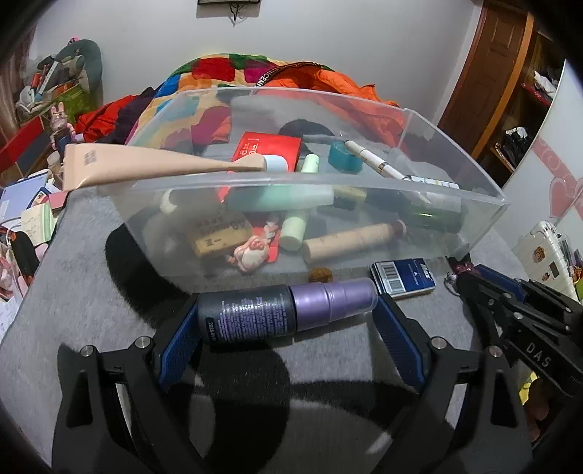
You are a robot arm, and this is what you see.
what depth is pixel (349, 188) at
A rough figure will do. Say it as you would aloud.
Answer:
nine centimetres
I'm trying to figure out if pixel (233, 300) or pixel (450, 77) is closer to the camera. Which?
Answer:
pixel (233, 300)
What's the camera's distance to pixel (356, 140)? A rough figure will do. Say it as you would aloud.
Answer:
twenty-three centimetres
Pixel (218, 319) or pixel (399, 289): which one is farther away from the camera?
Answer:
pixel (399, 289)
Where along the depth axis is pixel (255, 406), counting from the camera? A rough figure will do. Say it as you would aloud.
Answer:
eight centimetres
